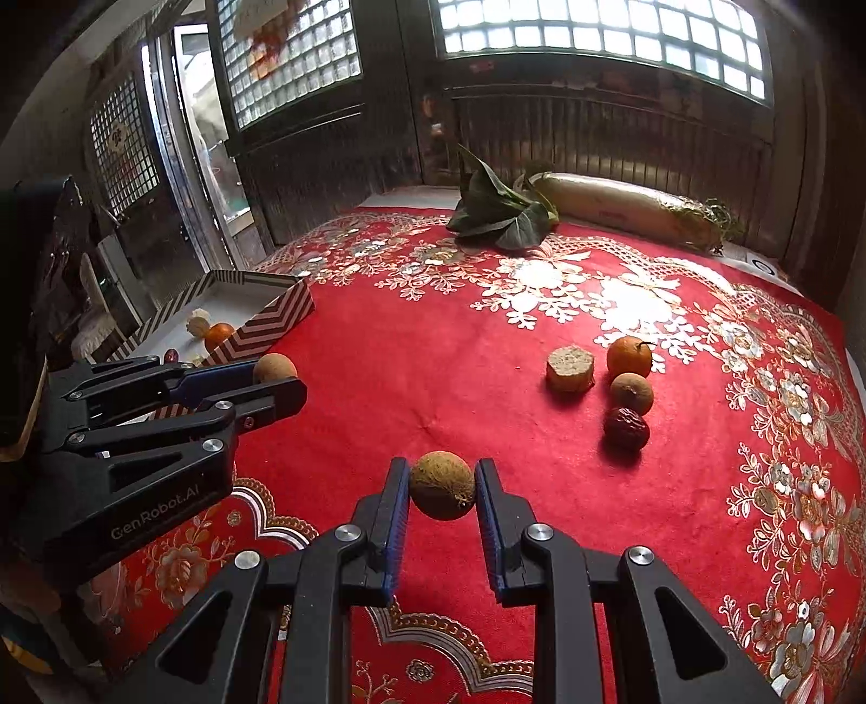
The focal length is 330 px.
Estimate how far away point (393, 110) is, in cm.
54.4
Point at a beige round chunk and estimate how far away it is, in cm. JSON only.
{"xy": [569, 365], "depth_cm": 19.5}
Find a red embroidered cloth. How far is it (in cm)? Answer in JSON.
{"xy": [425, 345], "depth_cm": 24.9}
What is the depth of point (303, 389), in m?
0.15
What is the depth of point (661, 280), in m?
0.28
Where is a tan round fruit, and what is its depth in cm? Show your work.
Position in the image: (440, 480)
Endpoints: (442, 451), (442, 520)
Apparent size = 520 - 451 = 69 px
Physical size: about 2.4 cm
Distance = focal length * physical size / apparent size = 330 * 2.4 / 69 = 11.5 cm
